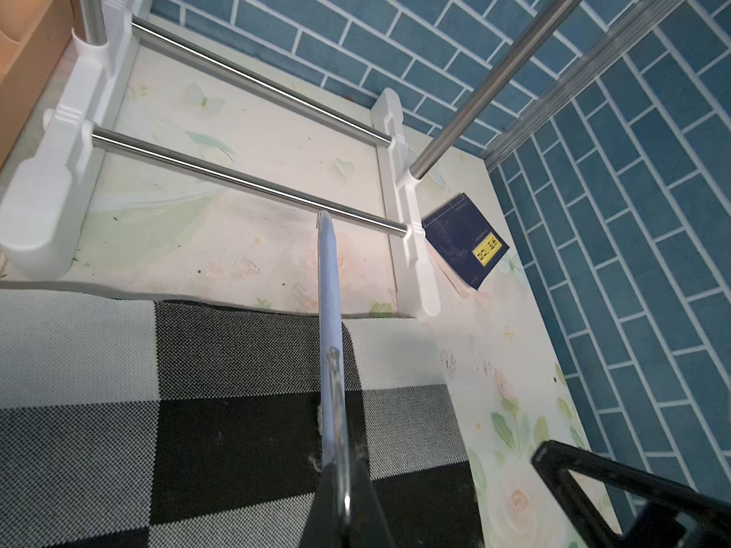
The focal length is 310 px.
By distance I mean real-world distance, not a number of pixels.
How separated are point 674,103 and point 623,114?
0.199 feet

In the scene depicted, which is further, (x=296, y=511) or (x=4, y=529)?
(x=296, y=511)

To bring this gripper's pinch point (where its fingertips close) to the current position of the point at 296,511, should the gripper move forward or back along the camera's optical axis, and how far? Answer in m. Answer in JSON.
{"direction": "forward", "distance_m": 0.135}

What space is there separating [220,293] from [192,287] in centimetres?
2.5

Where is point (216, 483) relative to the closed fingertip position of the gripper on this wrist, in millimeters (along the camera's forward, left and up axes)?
(116, 102, -86)

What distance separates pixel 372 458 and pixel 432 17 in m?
0.577

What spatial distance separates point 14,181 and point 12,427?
0.156 metres

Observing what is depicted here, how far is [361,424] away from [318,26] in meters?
0.525

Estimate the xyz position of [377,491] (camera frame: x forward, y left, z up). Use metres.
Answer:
(0.267, -0.010, -0.184)

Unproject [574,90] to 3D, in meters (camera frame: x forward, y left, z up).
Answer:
(0.623, -0.385, 0.317)

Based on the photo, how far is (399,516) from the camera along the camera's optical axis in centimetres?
26.7

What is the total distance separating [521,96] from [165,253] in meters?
0.695

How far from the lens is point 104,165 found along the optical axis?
27.9 cm

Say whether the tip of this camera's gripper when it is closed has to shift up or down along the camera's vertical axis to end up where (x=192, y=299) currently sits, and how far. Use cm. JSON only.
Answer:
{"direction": "up", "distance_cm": 3.4}

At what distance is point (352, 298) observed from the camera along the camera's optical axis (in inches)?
14.58

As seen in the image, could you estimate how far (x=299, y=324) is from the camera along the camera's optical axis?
295mm

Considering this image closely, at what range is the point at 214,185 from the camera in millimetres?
333

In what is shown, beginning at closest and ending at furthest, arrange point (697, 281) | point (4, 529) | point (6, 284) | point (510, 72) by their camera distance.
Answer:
1. point (4, 529)
2. point (6, 284)
3. point (510, 72)
4. point (697, 281)

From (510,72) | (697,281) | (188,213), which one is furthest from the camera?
(697,281)

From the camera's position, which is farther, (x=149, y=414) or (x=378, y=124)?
(x=378, y=124)

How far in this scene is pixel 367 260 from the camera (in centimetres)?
40.9

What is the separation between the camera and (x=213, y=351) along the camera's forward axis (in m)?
0.244

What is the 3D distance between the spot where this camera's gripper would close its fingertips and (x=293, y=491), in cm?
18.3

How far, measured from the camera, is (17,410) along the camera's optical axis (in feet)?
0.555

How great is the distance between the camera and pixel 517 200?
708 mm

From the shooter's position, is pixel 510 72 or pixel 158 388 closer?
pixel 158 388

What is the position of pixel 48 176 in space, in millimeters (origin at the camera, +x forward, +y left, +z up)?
(215, 235, 67)
